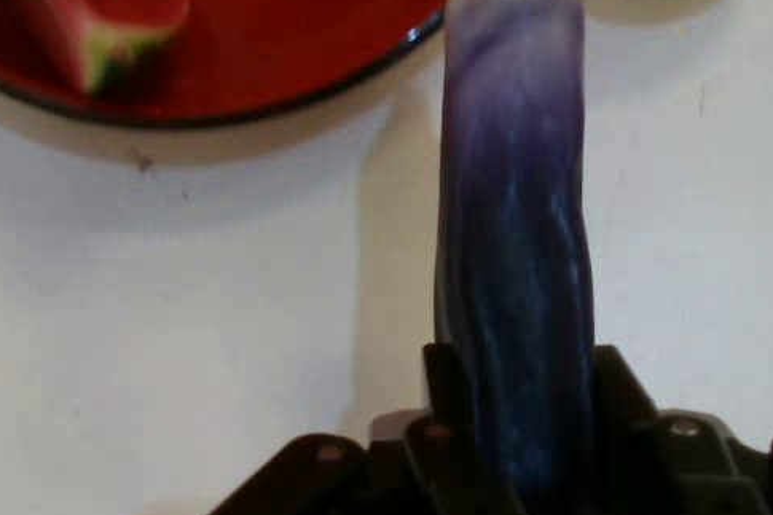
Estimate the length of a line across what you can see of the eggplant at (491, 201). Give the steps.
Actual span ~ 2.5 cm
Endpoints: (440, 203), (578, 199)
Span in pixels = sqrt((578 - 440)**2 + (203 - 199)**2) = 138 px
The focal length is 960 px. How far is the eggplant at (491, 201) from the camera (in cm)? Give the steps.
Distance = focal length * actual span / span in pixels = 960 * 2.5 / 138 = 17.4 cm
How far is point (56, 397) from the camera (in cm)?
32.1
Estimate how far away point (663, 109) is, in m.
0.319
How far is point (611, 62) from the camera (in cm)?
32.4
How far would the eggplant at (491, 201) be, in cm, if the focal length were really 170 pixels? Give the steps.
Distance = focal length * actual span / span in pixels = 170 * 2.5 / 138 = 3.1 cm
